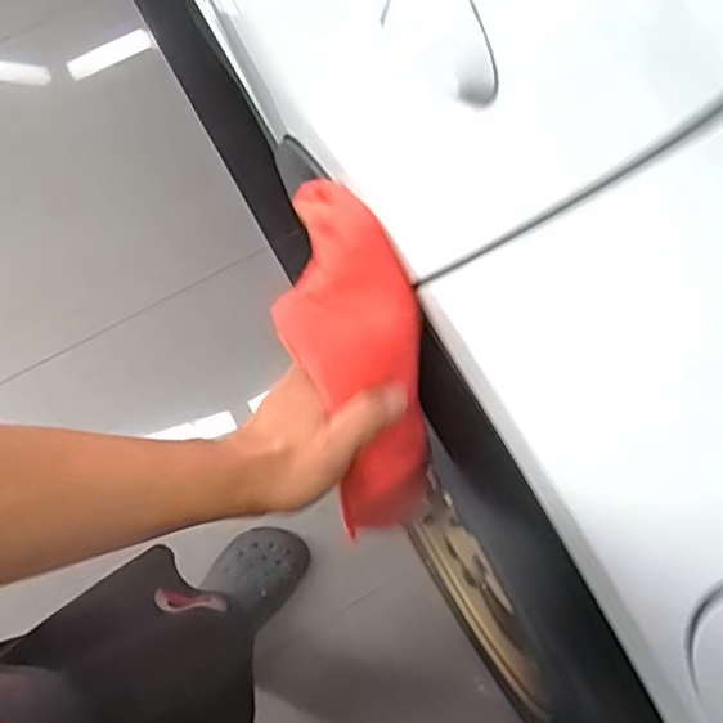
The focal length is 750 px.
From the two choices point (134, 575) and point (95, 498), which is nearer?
point (95, 498)

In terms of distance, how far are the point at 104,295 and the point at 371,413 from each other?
1658 mm

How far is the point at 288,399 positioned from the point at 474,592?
53.9cm

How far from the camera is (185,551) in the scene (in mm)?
1185

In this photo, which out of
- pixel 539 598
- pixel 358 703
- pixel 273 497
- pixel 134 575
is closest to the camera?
pixel 273 497

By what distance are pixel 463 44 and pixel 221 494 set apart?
851 millimetres

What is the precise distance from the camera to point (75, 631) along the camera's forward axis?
552 millimetres

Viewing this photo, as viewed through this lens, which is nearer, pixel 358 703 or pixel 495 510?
pixel 495 510

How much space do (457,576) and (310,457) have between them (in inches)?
21.68

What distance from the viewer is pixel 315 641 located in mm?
1185

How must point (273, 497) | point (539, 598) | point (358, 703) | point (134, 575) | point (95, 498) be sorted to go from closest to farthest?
point (95, 498) < point (273, 497) < point (134, 575) < point (539, 598) < point (358, 703)

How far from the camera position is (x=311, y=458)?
42.3cm

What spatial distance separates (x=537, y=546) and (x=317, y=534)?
420 millimetres

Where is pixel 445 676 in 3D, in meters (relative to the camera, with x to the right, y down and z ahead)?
(0.130, 0.487, 1.160)

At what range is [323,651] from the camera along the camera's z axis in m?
1.18

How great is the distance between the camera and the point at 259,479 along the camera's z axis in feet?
1.41

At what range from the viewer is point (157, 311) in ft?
4.35

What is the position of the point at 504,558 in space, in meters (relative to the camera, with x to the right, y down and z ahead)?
(0.172, 0.237, 0.900)

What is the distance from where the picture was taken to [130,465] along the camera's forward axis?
407 millimetres

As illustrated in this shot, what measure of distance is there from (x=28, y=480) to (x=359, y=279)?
0.21m

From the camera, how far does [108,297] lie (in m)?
1.94

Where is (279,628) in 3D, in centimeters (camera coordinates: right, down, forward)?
(-12.9, 42.2, 118.4)

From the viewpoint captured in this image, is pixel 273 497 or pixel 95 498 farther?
pixel 273 497
